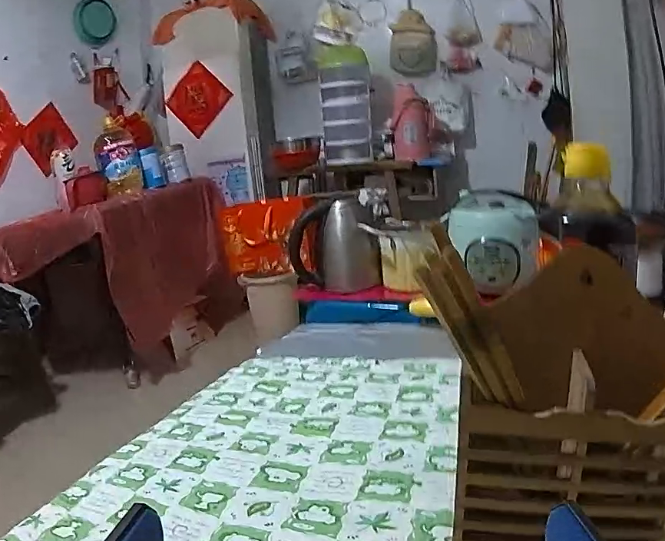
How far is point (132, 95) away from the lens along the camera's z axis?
2.795 m

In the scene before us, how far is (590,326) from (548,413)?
0.239 ft

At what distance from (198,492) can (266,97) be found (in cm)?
253.8

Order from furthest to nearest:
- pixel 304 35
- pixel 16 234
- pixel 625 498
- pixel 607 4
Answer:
pixel 304 35 > pixel 607 4 > pixel 16 234 > pixel 625 498

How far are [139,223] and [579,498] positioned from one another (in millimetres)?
1744

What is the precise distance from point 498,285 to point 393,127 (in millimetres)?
1431

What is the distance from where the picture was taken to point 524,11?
2057 mm

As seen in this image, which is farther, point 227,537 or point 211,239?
point 211,239

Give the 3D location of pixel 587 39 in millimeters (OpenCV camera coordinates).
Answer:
(1184, -1203, 1875)

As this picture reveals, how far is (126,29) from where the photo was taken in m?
2.714

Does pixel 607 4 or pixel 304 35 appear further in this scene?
pixel 304 35

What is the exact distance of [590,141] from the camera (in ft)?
6.590

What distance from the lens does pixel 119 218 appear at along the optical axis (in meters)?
1.582

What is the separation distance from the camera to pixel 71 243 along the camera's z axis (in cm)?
152.2

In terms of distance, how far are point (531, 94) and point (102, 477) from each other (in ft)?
8.116

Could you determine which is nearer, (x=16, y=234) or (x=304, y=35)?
(x=16, y=234)

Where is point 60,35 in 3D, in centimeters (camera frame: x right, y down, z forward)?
(-161.6, -151.8, 226.8)

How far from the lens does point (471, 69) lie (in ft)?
7.458

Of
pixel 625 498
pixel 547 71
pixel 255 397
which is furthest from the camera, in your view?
pixel 547 71

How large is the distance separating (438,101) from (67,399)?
2.228 metres

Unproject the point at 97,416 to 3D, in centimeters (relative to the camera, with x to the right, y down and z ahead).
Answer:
(-90.8, 51.5, 158.7)

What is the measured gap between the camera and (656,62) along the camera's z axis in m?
1.767

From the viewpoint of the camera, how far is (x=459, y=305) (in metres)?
0.204
